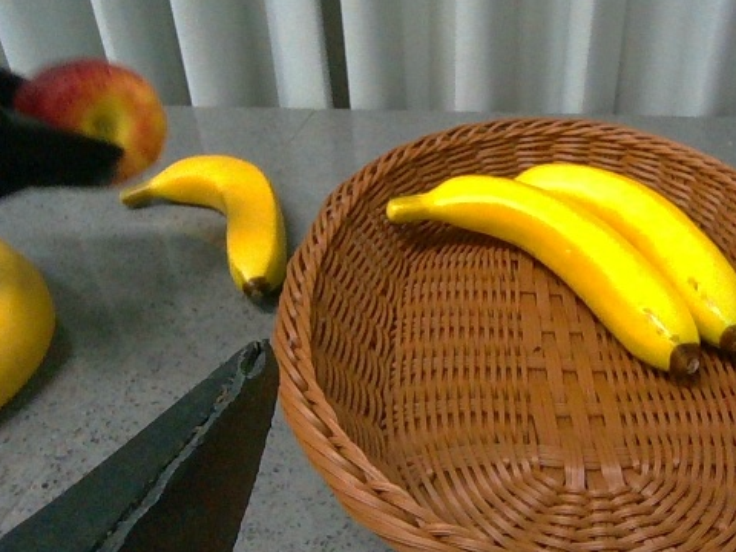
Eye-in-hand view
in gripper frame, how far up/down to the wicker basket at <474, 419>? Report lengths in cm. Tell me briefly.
Shift 14.4 centimeters down.
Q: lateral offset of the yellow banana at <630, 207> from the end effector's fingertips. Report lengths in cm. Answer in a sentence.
The lateral move that lines the hand up with the yellow banana at <630, 207> is 9.5 centimeters to the right.
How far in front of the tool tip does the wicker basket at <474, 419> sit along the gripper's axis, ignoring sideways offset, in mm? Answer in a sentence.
The forward distance from the fingertips along the gripper's axis to the wicker basket at <474, 419> is 113 millimeters.
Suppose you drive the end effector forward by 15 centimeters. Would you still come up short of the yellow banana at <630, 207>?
yes
